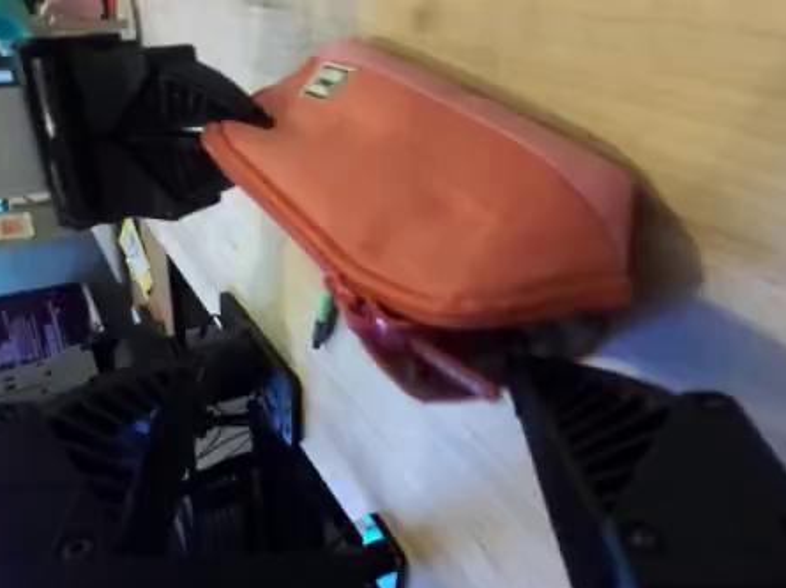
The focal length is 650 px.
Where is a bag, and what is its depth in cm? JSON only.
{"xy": [456, 214], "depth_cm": 21.0}
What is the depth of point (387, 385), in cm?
41.1
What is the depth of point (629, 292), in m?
0.20
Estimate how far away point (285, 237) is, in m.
0.52
